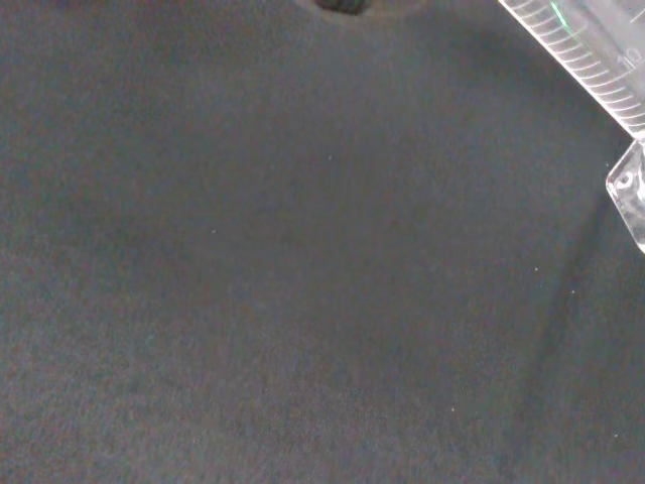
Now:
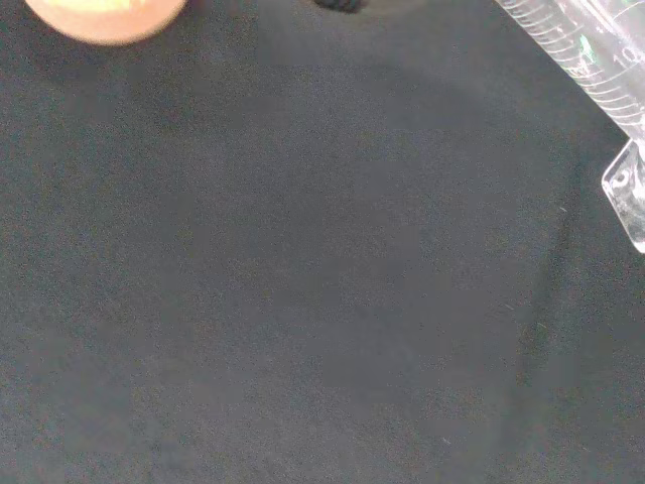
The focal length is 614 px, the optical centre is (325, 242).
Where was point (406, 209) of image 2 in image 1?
[421, 152]
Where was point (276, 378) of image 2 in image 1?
[266, 323]
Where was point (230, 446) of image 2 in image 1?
[211, 391]
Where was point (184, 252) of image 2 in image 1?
[176, 182]
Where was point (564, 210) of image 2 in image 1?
[603, 163]
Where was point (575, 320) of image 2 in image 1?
[608, 286]
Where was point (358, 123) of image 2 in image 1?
[373, 56]
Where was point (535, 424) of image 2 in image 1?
[554, 397]
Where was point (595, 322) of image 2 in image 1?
[630, 290]
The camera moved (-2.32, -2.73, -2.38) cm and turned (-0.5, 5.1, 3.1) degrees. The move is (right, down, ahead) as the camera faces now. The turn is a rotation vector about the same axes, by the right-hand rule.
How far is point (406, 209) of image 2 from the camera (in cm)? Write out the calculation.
Match in image 1: (421, 152)
Lens distortion: small
Corrected for the turn = (421, 152) rotated by (0.5, -5.1, -3.1) degrees = (361, 144)
Disparity in y = 144 - 209 = -65 px
Pixels from centre = 144 - 242 = -98 px
Depth = (focal length * move down - pixels from centre * move ahead) / disparity = (614 * (-2.73) - (-98) * (-2.38)) / (-65) = (-1676.22 - 233.24) / (-65) = -1909.46 / (-65) = 29.4 cm
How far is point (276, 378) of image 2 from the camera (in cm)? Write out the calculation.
Match in image 1: (266, 323)
Lens distortion: small
Corrected for the turn = (266, 323) rotated by (0.5, -5.1, -3.1) degrees = (215, 323)
Disparity in x = 215 - 276 = -61 px
Pixels from centre = 215 - 325 = -110 px
Depth = (focal length * move right - pixels from centre * move ahead) / disparity = (614 * (-2.32) - (-110) * (-2.38)) / (-61) = (-1424.48 - 261.8) / (-61) = -1686.28 / (-61) = 27.6 cm
